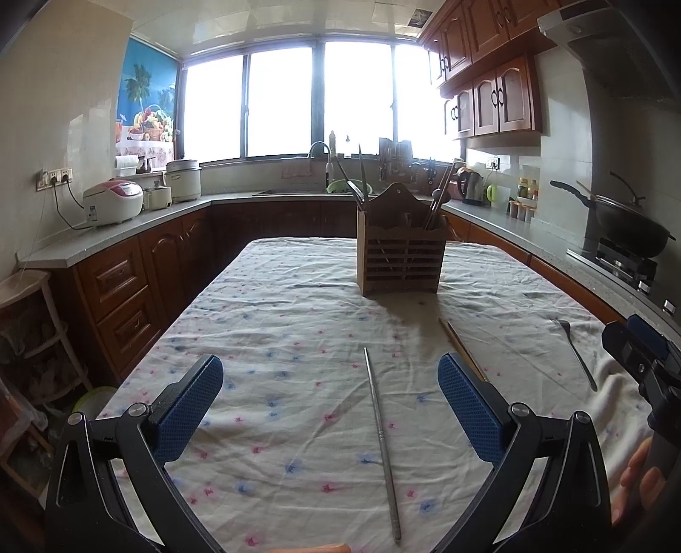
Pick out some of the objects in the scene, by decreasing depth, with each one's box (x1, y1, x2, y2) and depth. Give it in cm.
white rice cooker: [166, 160, 201, 203], 148.8 cm
electric kettle: [453, 167, 484, 206], 146.7 cm
spice jar: [517, 178, 529, 198], 116.5 cm
metal spoon: [423, 188, 451, 230], 43.2 cm
wooden utensil holder: [357, 183, 450, 296], 41.7 cm
wooden chopstick: [438, 318, 489, 382], 30.0 cm

